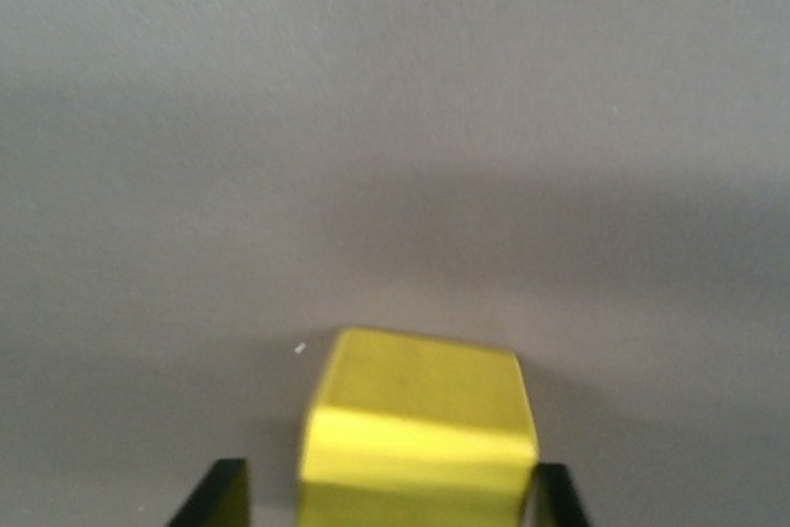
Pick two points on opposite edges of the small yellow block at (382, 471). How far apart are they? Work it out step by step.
Actual span ≈ 4.9 cm
Edges: (302, 459), (525, 493)
Span in pixels = √((525 − 302)² + (493 − 459)²) = 226 px
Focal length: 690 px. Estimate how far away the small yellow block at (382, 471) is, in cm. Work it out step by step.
Depth = focal length × actual span / span in pixels = 690 × 4.9 / 226 = 15.0 cm
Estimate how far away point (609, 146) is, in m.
0.180
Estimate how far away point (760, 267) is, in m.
0.187
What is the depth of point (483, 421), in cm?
15.5
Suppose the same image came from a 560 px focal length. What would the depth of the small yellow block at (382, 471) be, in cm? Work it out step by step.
Depth = focal length × actual span / span in pixels = 560 × 4.9 / 226 = 12.1 cm
